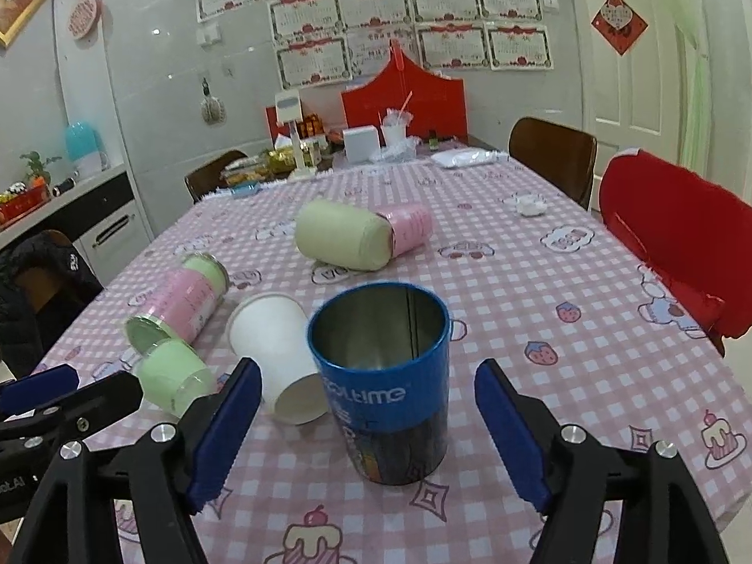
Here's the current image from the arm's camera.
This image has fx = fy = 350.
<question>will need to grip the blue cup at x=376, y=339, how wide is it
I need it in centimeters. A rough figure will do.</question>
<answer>The blue cup at x=376, y=339: about 6 centimeters.</answer>
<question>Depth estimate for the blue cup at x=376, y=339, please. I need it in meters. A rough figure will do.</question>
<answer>The camera is 0.20 meters from the blue cup at x=376, y=339.</answer>
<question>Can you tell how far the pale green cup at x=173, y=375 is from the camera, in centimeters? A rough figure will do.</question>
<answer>23 centimeters.</answer>
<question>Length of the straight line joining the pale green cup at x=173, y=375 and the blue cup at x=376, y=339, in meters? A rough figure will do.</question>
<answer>Somewhere around 0.16 meters.</answer>
